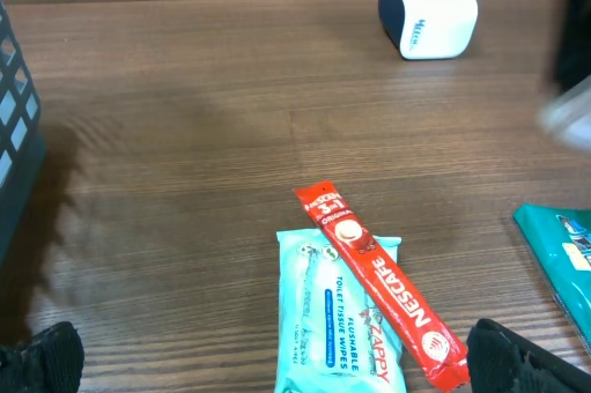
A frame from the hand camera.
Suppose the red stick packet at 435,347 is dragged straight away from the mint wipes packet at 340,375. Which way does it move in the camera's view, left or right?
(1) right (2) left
1
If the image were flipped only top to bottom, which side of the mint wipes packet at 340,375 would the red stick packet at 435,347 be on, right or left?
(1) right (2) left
1
